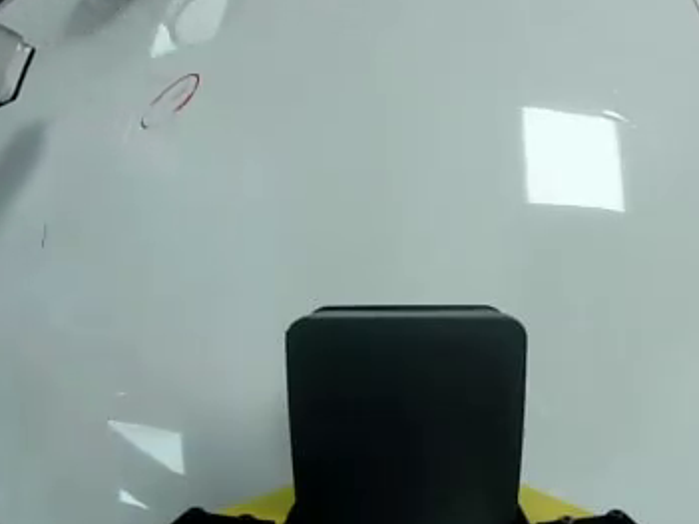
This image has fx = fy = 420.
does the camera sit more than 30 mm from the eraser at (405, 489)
yes
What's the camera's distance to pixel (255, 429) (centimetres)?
18.5 cm
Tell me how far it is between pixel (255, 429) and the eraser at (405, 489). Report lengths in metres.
0.127 m
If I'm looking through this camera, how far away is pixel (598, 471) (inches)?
6.0 in
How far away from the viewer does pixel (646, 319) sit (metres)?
0.159 m
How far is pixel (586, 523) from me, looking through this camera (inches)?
2.6 in
